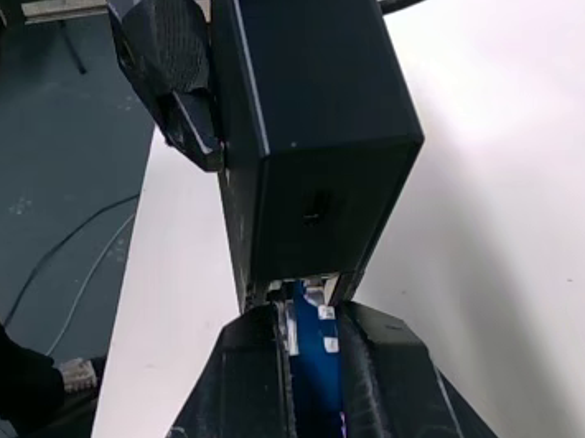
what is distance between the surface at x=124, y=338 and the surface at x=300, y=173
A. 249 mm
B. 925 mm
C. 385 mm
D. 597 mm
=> A.
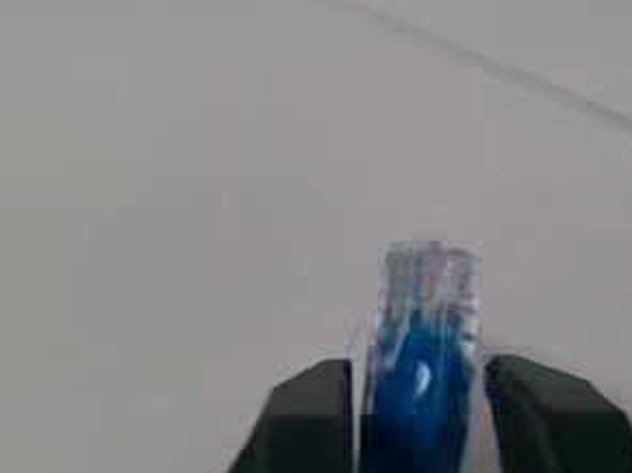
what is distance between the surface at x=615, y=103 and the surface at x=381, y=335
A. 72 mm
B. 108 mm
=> B.
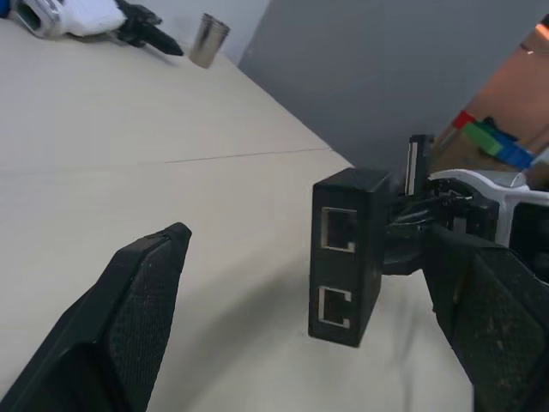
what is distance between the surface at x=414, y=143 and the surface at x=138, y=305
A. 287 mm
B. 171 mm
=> B.
